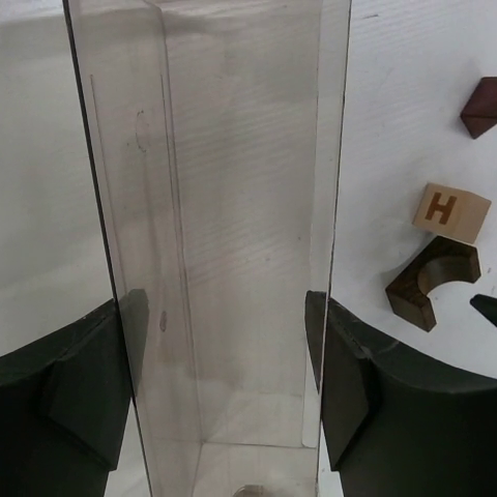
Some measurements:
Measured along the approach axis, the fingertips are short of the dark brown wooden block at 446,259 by 8.9cm.
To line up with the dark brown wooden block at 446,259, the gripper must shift right.
